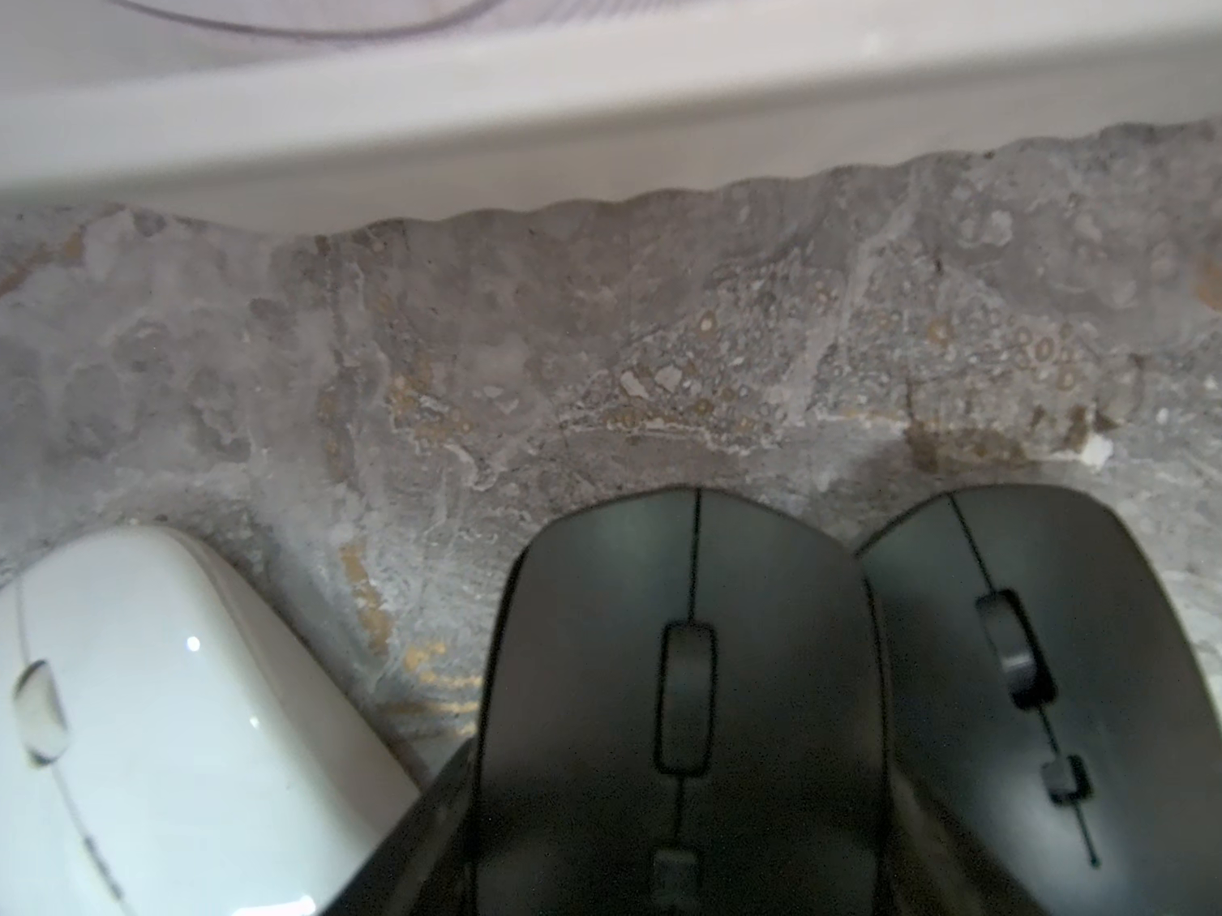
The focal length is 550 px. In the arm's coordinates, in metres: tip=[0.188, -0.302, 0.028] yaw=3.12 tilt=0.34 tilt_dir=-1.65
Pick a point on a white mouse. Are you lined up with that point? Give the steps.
White mouse: at (165, 768)
Going straight down, the gripper lands at: (671, 688)
Gap right in the image ~ -0.087 m
Gap up in the image ~ -0.001 m
Image right, in the arm's axes = (cos(yaw), sin(yaw)) = (cos(3.12), sin(3.12)) = (-1.000, 0.022)
Image up, in the arm's axes = (-sin(yaw), cos(yaw)) = (-0.022, -1.000)
Move = gap right * image right + gap up * image up = -0.087 * (-1.000, 0.022) + (-0.001) * (-0.022, -1.000) = (0.087, -0.001) m
Goal = tip + move = (0.188, -0.302) + (0.087, -0.001) = (0.275, -0.303) m
Length of the move = sqrt(0.087**2 + (-0.001)**2) = 0.087 m
Lined up (within 0.02 m)? 0.087 >= 0.02, so no
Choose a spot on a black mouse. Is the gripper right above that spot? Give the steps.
Black mouse: at (1056, 731)
Going straight down, the gripper lands at: (671, 688)
Gap right in the image ~ 0.061 m
Gap up in the image ~ 0.007 m (as if seen from straight overhead; perspective puts the point's pixel below the landing spot)
Image right, in the arm's axes = (cos(yaw), sin(yaw)) = (cos(3.12), sin(3.12)) = (-1.000, 0.022)
Image up, in the arm's axes = (-sin(yaw), cos(yaw)) = (-0.022, -1.000)
Move = gap right * image right + gap up * image up = 0.061 * (-1.000, 0.022) + 0.007 * (-0.022, -1.000) = (-0.061, -0.006) m
Goal = tip + move = (0.188, -0.302) + (-0.061, -0.006) = (0.127, -0.308) m
Length of the move = sqrt((-0.061)**2 + (-0.006)**2) = 0.061 m
Lined up (within 0.02 m)? 0.061 >= 0.02, so no
